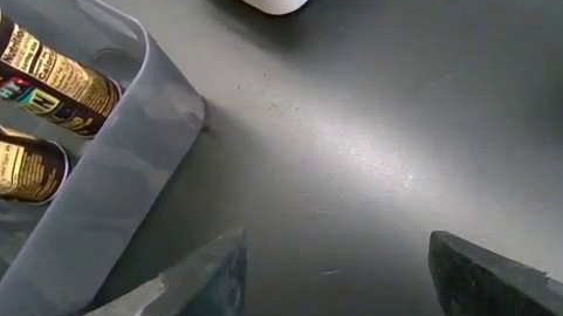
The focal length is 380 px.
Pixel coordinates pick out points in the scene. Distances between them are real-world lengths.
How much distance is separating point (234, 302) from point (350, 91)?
18.7 cm

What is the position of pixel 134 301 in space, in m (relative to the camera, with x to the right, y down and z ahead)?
(-0.025, 0.024, 0.064)

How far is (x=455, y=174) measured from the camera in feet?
0.72

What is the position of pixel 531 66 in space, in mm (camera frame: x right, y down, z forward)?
(152, -56, 223)

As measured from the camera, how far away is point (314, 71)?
0.26m

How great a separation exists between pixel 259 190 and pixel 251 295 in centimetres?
6.8

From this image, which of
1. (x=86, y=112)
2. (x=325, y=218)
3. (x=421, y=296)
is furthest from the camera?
(x=86, y=112)

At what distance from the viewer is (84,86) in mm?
259

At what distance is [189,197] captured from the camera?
0.872 ft

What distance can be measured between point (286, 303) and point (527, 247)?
14.2cm

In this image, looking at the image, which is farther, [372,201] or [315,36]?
[315,36]

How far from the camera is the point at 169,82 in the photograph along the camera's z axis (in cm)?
21.7

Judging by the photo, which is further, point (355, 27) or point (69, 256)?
point (355, 27)

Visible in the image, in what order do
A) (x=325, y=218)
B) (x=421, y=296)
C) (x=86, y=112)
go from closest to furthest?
(x=421, y=296), (x=325, y=218), (x=86, y=112)

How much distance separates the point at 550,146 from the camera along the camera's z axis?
0.21 metres

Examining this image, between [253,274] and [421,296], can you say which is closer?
[421,296]

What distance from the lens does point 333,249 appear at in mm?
229

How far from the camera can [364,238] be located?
0.23m

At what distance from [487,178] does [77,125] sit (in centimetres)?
27.1

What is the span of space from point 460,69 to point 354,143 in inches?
3.19

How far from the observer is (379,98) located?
0.804ft

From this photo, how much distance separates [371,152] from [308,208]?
54 mm

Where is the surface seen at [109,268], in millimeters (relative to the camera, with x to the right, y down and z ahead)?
(-117, 76, 261)
